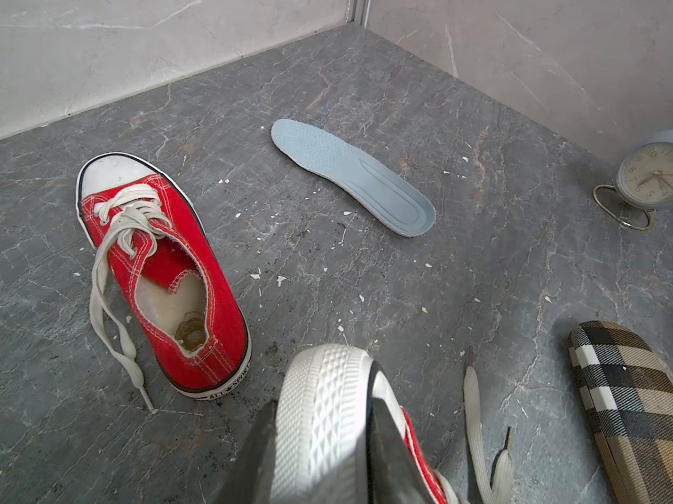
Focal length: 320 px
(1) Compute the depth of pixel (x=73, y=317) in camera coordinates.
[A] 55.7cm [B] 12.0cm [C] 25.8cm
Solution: C
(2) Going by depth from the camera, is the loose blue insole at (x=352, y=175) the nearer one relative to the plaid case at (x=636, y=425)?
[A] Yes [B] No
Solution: B
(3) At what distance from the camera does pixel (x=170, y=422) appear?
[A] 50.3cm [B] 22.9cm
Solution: B
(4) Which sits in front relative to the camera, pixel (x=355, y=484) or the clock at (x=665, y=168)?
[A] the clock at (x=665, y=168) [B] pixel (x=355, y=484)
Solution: B
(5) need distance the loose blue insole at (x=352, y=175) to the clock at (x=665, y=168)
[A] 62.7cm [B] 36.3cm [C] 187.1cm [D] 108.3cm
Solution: B
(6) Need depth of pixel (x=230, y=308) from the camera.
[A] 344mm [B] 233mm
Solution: B
